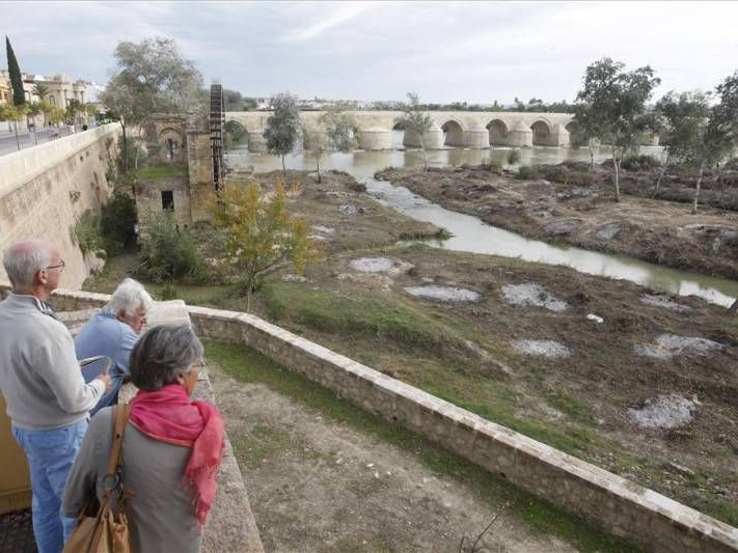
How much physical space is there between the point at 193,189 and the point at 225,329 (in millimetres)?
13589

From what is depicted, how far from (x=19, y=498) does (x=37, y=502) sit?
92 centimetres

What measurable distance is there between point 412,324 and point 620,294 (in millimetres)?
7175

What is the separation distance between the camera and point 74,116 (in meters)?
36.4

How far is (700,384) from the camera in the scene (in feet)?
31.0

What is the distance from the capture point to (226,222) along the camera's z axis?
39.1 feet

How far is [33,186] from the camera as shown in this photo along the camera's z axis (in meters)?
11.1

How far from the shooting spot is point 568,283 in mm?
14777

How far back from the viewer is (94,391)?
2297 mm

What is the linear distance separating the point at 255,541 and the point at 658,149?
75724 mm

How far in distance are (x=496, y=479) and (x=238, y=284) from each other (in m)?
10.2

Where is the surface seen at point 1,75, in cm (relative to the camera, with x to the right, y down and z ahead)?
(-2959, -1621, 4044)

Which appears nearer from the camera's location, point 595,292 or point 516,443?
point 516,443

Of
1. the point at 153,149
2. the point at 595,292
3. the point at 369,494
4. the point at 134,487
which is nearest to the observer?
the point at 134,487

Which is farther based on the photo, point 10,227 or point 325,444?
point 10,227

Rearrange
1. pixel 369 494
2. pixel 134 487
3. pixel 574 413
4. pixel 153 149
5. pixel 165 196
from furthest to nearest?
pixel 153 149 > pixel 165 196 > pixel 574 413 > pixel 369 494 > pixel 134 487

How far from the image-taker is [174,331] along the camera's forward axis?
191 cm

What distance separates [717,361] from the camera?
10.4 meters

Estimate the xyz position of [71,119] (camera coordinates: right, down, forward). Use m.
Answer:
(-20.52, -10.79, 34.70)

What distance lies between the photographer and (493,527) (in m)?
4.50

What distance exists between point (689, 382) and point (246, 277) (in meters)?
10.4

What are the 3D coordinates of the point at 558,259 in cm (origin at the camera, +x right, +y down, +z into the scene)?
(720, -63, 1963)
